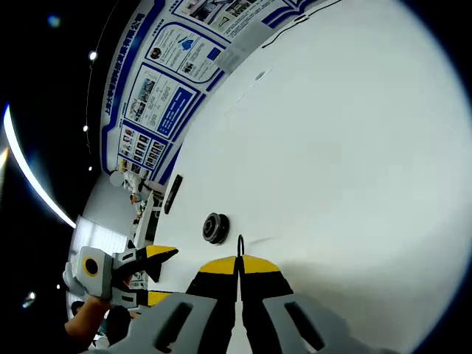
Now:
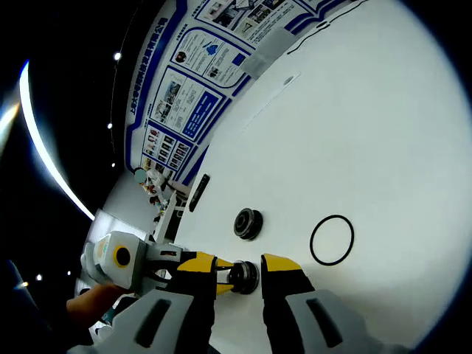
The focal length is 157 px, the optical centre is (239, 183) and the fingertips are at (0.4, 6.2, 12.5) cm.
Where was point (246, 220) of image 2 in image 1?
[213, 225]
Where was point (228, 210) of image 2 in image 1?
[198, 214]
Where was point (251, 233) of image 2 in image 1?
[218, 237]
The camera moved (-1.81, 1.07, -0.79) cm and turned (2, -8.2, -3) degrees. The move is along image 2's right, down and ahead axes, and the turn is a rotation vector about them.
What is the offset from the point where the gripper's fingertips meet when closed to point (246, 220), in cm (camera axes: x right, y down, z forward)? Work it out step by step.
In image 1: (213, 225)
Lens distortion: too large to triangulate
Estimated depth ≈ 20.1 cm
Right of the camera ≈ 1.0 cm
Down from the camera ≈ 4.9 cm
Offset = (right, down, depth) - fingertips = (1.0, 4.9, 20.1) - (0.4, 6.2, 12.5) = (0.6, -1.3, 7.6) cm
Would closing now pinch that exact spot? no
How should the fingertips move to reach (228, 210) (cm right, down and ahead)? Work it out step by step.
In image 1: (198, 214)
Lens distortion: small
Corrected for the turn = (198, 214) rotated by (-2, 8.2, 3) degrees = (219, 217)
Parallax in x = 219 - 228 = -9 px, too small to triangulate
Estimated depth ≈ 31.3 cm
Right of the camera = (x - centre x) × depth / focal length = (228 - 239) × 31.3 / 157 = -2.2 cm
Down from the camera = (y - centre y) × depth / focal length = (210 - 183) × 31.3 / 157 = 5.4 cm
Offset = (right, down, depth) - fingertips = (-2.2, 5.4, 31.3) - (0.4, 6.2, 12.5) = (-2.6, -0.8, 18.8) cm
Would closing now pinch that exact spot? no
